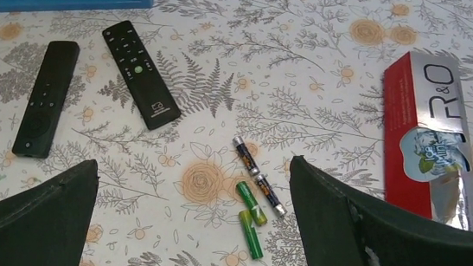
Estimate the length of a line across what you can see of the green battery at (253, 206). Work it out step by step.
Physical size ≈ 4.3 cm
Edges: (239, 182), (263, 223)
Size in pixels = √((263 - 239)² + (223 - 182)²) = 48 px
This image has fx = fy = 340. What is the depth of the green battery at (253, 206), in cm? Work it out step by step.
Distance = focal length · physical size / size in pixels = 340 · 4.3 / 48 = 30.5 cm
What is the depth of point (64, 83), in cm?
39.2
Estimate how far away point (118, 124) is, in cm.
37.5
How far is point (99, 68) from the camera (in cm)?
41.1
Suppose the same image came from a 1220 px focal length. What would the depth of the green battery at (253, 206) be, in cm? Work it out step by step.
Distance = focal length · physical size / size in pixels = 1220 · 4.3 / 48 = 109.3 cm
